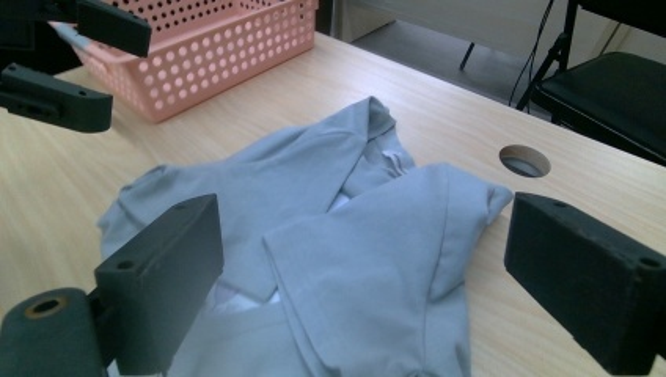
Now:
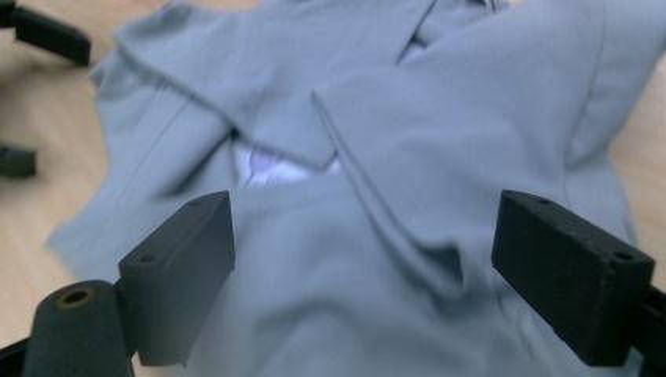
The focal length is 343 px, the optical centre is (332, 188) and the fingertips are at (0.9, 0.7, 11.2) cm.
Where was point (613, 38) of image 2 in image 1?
[451, 217]
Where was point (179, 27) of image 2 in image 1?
[169, 187]
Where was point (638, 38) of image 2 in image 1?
[464, 219]
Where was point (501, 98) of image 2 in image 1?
[390, 248]
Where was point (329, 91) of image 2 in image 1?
[274, 236]
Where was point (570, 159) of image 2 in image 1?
[432, 297]
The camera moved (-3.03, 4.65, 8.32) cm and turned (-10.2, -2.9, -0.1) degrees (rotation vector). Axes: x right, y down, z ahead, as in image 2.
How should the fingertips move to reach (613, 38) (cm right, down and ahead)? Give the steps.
Match in image 1: (451, 217)
Lens distortion: small
Corrected for the turn = (451, 217) rotated by (10.2, 2.9, 0.1) degrees = (471, 156)
Shift in x = 471 - 613 = -142 px
Pixels from centre = 471 - 332 = 139 px
Depth = (focal length * move right - pixels from centre * move ahead) / shift = (343 * (-3.03) - 139 * 8.32) / (-142) = (-1039.29 - 1156.48) / (-142) = -2195.77 / (-142) = 15.5 cm
Right of the camera = (x - centre x) * depth / focal length = (613 - 332) * 15.5 / 343 = 12.7 cm
Down from the camera = (y - centre y) * depth / focal length = (38 - 188) * 15.5 / 343 = -6.8 cm
Offset = (right, down, depth) - fingertips = (12.7, -6.8, 15.5) - (0.9, 0.7, 11.2) = (11.8, -7.5, 4.3) cm
Would closing now pinch that exact spot? no
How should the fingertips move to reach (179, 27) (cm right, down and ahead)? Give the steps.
Match in image 1: (169, 187)
Lens distortion: small
Corrected for the turn = (169, 187) rotated by (10.2, 2.9, 0.1) degrees = (187, 126)
Shift in y = 126 - 27 = 99 px
Pixels from centre = 126 - 188 = -62 px
Depth = (focal length * move down - pixels from centre * move ahead) / shift = (343 * 4.65 - (-62) * 8.32) / 99 = (1594.95 - (-515.84)) / 99 = 2110.79 / 99 = 21.3 cm
Right of the camera = (x - centre x) * depth / focal length = (179 - 332) * 21.3 / 343 = -9.5 cm
Down from the camera = (y - centre y) * depth / focal length = (27 - 188) * 21.3 / 343 = -10.0 cm
Offset = (right, down, depth) - fingertips = (-9.5, -10.0, 21.3) - (0.9, 0.7, 11.2) = (-10.4, -10.7, 10.1) cm
Would closing now pinch that exact spot? no
